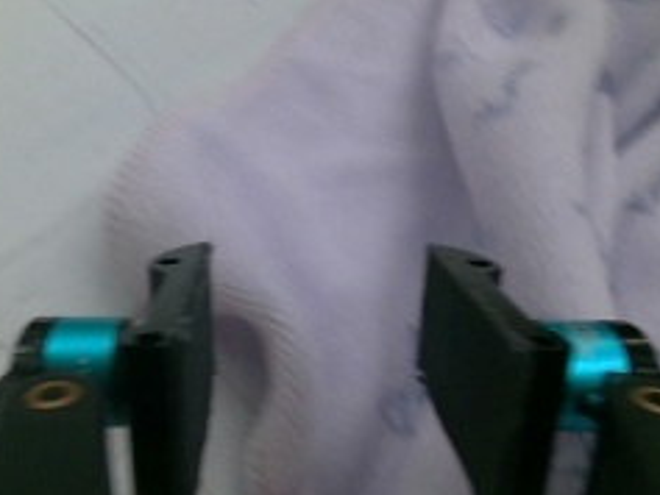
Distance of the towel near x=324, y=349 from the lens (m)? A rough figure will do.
0.13

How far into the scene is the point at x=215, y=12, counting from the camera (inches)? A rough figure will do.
8

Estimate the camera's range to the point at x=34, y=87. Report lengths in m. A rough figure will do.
0.17

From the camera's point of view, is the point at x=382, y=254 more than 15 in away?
no

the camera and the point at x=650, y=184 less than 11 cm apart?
no

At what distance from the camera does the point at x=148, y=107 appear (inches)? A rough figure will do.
7

